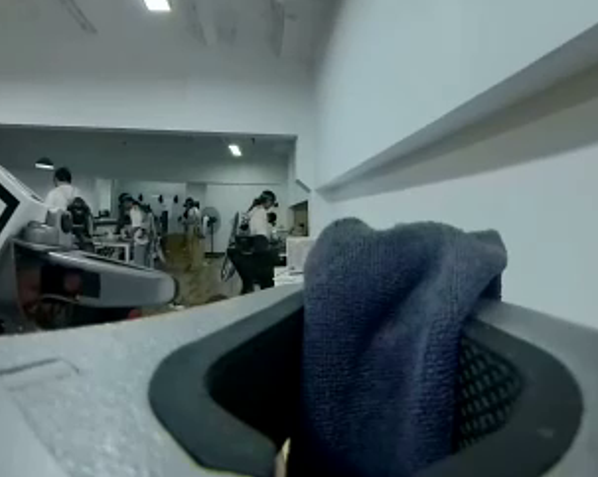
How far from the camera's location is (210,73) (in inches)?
114.65

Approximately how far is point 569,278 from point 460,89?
0.509 metres

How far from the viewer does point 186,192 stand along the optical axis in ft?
16.151

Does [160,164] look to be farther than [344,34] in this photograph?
Yes

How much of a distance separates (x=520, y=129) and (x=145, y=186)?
537.0 cm

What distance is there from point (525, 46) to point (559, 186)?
0.321 metres

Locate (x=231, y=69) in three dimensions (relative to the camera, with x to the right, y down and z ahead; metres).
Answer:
(-0.803, -1.749, 2.918)

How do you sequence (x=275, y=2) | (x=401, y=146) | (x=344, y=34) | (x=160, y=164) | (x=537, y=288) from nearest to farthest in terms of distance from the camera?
(x=537, y=288)
(x=401, y=146)
(x=344, y=34)
(x=275, y=2)
(x=160, y=164)

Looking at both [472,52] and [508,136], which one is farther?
[508,136]

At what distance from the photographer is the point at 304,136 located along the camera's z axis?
9.922 ft

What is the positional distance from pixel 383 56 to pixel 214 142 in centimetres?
433.7

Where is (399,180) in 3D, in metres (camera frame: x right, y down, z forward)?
(0.468, -0.261, 1.333)

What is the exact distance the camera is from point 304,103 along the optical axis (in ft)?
9.785

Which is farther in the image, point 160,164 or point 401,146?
point 160,164

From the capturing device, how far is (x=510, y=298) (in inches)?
27.72

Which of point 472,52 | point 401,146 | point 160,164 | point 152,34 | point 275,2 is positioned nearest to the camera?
point 472,52

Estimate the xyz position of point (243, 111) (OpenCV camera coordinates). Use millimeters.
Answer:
(-619, -1280, 2961)

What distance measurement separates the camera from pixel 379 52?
104.2 centimetres

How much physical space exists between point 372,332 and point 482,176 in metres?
0.839

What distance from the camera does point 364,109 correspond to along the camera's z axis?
4.315 ft

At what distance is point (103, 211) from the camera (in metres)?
4.958

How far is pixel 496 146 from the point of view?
66.0 cm

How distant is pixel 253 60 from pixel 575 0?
3271 mm
